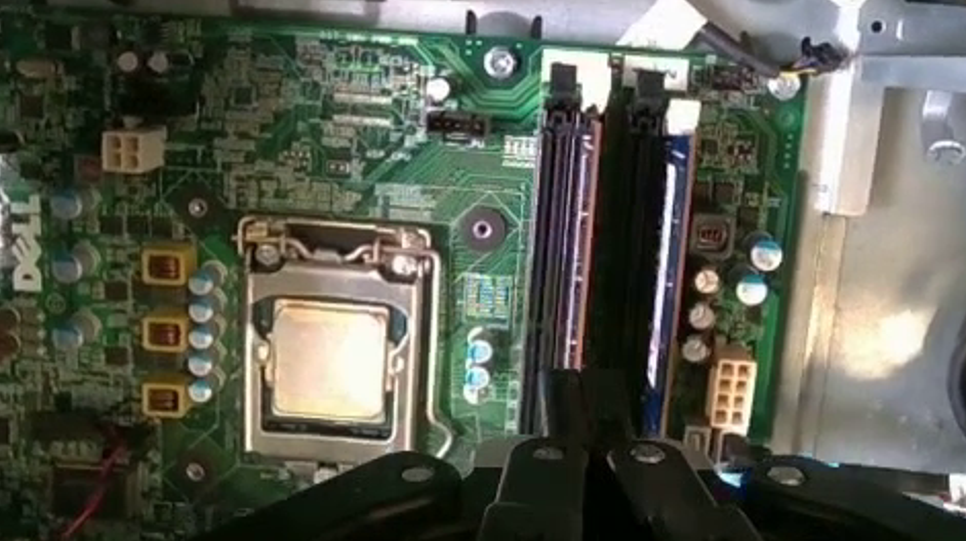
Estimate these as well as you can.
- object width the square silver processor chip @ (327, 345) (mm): 31
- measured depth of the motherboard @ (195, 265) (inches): 8.4
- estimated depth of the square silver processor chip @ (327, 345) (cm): 21.2
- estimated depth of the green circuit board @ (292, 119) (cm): 20.9
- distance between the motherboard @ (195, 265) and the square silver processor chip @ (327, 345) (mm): 41
